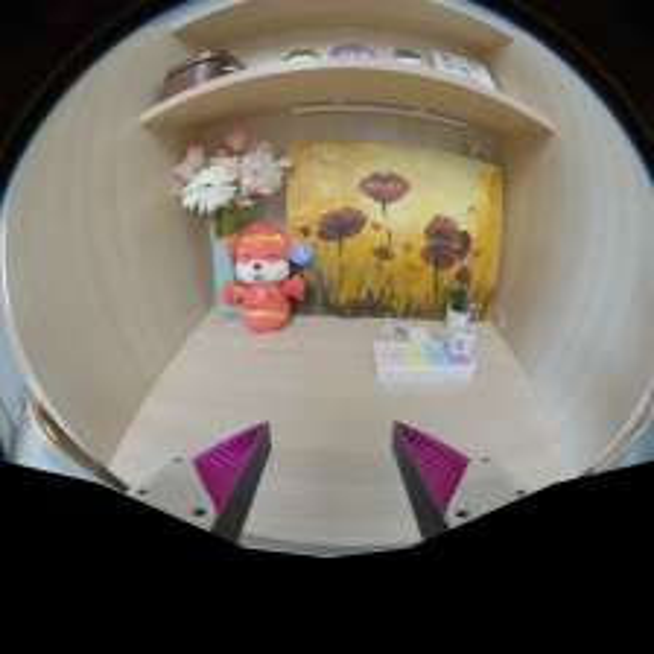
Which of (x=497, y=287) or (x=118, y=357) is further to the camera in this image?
(x=497, y=287)

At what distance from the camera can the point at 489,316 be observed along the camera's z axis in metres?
0.552

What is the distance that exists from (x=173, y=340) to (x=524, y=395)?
2.379 feet

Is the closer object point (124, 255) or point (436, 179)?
point (124, 255)

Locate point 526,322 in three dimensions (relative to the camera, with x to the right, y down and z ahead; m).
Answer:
(0.413, -0.007, 0.408)

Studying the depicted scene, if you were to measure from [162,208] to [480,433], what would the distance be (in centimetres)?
70.4

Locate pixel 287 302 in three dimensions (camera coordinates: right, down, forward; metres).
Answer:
(-0.085, -0.051, 0.539)

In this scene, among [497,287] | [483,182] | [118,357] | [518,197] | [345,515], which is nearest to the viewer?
[345,515]

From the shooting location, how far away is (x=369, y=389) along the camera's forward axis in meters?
0.407

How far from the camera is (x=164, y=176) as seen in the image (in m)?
0.375

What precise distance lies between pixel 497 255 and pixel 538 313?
0.188 meters

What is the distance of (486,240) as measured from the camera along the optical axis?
1.576 feet

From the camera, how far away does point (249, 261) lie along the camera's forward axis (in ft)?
1.567

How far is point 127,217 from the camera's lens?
303 mm

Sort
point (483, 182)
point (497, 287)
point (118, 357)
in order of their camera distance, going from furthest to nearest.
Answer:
point (497, 287)
point (483, 182)
point (118, 357)

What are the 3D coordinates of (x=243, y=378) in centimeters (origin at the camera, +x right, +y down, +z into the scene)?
(-15.0, 9.3, 43.5)

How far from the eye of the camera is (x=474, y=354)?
0.467 meters

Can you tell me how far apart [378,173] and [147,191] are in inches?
18.36

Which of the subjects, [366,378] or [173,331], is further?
[173,331]

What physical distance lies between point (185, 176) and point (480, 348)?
732 millimetres

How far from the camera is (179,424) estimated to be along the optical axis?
34.0 cm

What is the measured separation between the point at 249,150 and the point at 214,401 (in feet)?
1.655

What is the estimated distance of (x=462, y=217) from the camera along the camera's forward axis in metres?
0.468
